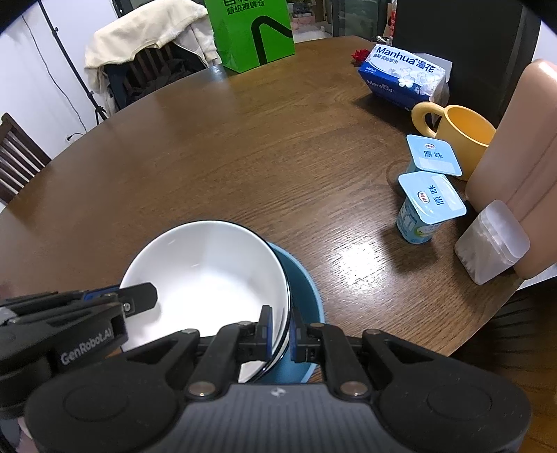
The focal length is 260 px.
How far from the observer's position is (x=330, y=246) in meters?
0.289

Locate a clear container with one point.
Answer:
[491,244]

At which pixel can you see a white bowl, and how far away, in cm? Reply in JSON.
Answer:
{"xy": [208, 275], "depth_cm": 17.6}

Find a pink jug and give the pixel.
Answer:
(522,167)

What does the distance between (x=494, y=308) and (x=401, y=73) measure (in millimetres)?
369

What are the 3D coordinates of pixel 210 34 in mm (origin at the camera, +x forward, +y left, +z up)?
(964, 362, 1144)

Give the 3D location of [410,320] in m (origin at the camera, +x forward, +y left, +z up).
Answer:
(0.242, -0.139, -0.072)

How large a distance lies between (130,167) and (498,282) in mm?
613

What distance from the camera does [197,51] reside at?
97.5 centimetres

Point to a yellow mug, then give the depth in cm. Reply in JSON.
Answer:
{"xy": [459, 132], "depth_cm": 25.2}

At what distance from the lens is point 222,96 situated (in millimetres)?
466

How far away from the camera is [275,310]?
0.146m

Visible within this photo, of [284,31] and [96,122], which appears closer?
[284,31]

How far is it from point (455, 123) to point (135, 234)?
0.510 m

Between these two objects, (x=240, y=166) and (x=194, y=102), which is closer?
(x=240, y=166)

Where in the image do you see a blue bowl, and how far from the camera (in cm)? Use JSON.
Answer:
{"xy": [303, 289], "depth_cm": 20.3}

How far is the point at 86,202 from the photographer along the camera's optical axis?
1.268ft

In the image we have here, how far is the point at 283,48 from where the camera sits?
51.0 cm

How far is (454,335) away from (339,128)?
340 mm

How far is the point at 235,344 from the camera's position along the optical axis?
8.4cm

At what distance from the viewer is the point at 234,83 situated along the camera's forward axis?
0.490m

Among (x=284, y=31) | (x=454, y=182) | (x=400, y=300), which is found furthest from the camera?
(x=284, y=31)
